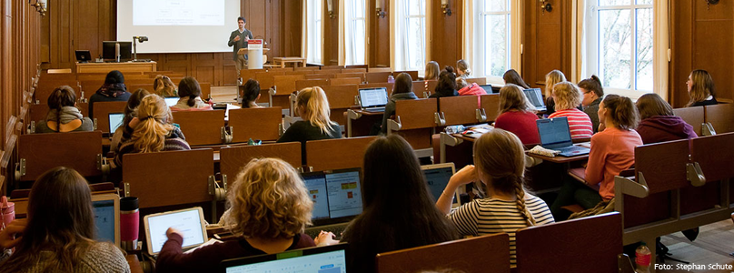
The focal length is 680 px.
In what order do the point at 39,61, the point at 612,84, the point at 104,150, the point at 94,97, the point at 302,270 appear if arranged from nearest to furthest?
the point at 302,270 → the point at 104,150 → the point at 94,97 → the point at 612,84 → the point at 39,61

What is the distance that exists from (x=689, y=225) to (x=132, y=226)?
3.17 metres

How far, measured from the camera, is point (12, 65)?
6.92 m

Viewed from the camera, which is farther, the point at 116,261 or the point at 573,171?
the point at 573,171

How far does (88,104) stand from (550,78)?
4.51 metres

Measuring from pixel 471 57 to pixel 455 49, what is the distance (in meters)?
0.51

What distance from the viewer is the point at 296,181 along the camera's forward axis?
2139mm

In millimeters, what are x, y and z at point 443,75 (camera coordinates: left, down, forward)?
(-792, -623, 7012)

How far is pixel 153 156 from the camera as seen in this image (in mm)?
3748

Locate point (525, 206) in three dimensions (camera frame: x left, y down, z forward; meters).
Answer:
(-0.60, 0.26, 2.55)

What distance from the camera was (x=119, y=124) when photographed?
5371 millimetres

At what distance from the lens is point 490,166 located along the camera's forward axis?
256 centimetres

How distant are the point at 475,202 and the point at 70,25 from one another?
14747 mm

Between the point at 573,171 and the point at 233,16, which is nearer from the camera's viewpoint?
the point at 573,171

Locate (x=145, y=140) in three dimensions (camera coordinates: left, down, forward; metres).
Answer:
(1.30, 0.02, 4.00)

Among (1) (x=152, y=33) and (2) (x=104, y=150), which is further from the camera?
(1) (x=152, y=33)

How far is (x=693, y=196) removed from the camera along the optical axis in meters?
4.14

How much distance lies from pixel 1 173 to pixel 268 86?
18.9 feet

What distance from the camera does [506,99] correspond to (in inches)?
205

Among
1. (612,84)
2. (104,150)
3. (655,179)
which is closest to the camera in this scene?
(655,179)

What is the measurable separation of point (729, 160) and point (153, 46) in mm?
14201

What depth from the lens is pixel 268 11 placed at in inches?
694

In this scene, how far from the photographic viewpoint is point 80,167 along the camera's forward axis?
448 centimetres
